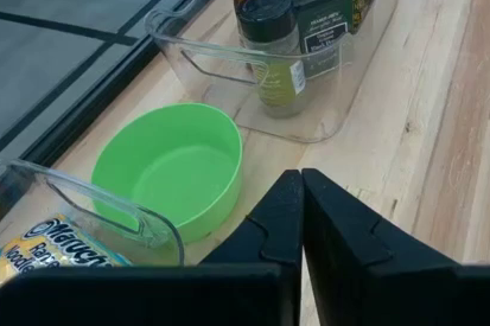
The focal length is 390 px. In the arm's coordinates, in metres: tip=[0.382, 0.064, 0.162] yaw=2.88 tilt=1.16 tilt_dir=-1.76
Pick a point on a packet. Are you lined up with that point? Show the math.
Packet: at (55, 244)
Going straight down, the gripper lands: below the image
Gap right in the image ~ -0.144 m
Gap up in the image ~ 0.037 m
Image right, in the arm's axes = (cos(yaw), sin(yaw)) = (cos(2.88), sin(2.88)) = (-0.966, 0.259)
Image up, in the arm's axes = (-sin(yaw), cos(yaw)) = (-0.259, -0.966)
Move = gap right * image right + gap up * image up = -0.144 * (-0.966, 0.259) + 0.037 * (-0.259, -0.966) = (0.130, -0.073) m
Goal = tip + move = (0.382, 0.064) + (0.130, -0.073) = (0.512, -0.009) m
Distance to move = sqrt(0.130**2 + (-0.073)**2) = 0.149 m
Lined up (within 0.02 m)? 0.149 >= 0.02, so no
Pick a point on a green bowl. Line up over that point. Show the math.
Green bowl: at (167, 166)
Going straight down, the gripper lands: below the image
Gap right in the image ~ -0.132 m
Gap up in the image ~ 0.151 m
Image right, in the arm's axes = (cos(yaw), sin(yaw)) = (cos(2.88), sin(2.88)) = (-0.966, 0.259)
Image up, in the arm's axes = (-sin(yaw), cos(yaw)) = (-0.259, -0.966)
Move = gap right * image right + gap up * image up = -0.132 * (-0.966, 0.259) + 0.151 * (-0.259, -0.966) = (0.088, -0.180) m
Goal = tip + move = (0.382, 0.064) + (0.088, -0.180) = (0.470, -0.116) m
Distance to move = sqrt(0.088**2 + (-0.180)**2) = 0.200 m
Lined up to begin with (within 0.02 m)? 0.200 >= 0.02, so no
